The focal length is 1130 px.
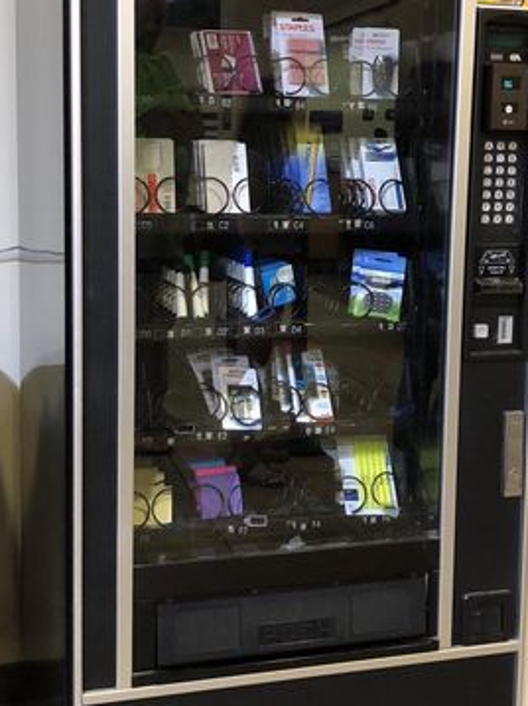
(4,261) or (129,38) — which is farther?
(4,261)

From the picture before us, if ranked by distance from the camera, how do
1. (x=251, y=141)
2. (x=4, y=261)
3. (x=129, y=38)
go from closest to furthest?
(x=129, y=38), (x=251, y=141), (x=4, y=261)

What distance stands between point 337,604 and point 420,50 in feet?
3.44

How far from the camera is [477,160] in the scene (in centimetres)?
207

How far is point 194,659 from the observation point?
2043 mm

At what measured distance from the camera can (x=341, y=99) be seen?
2.15 metres

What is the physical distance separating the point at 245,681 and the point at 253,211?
34.3 inches

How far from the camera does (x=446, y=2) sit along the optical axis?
2054mm

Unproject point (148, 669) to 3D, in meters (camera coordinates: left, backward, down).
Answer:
(0.21, -2.03, 0.57)

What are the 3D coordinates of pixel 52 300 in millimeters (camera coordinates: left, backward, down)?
(388, -2076, -96)

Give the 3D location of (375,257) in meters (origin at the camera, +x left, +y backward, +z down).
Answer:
(-0.22, -2.22, -0.19)

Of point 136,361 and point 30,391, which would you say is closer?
point 136,361

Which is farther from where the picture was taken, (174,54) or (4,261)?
(4,261)

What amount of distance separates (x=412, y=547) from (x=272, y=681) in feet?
1.18

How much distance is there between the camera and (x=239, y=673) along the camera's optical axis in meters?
2.07

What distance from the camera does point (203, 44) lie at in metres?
2.08

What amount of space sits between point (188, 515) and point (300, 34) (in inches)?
36.5

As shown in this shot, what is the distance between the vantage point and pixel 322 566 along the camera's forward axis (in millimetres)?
2100

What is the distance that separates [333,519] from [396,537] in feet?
0.41

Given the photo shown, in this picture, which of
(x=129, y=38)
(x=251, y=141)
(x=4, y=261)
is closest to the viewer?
(x=129, y=38)

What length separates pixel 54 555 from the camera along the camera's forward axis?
2140 millimetres

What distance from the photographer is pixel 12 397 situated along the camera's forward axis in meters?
2.70

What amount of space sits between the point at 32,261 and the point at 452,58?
3.09 ft
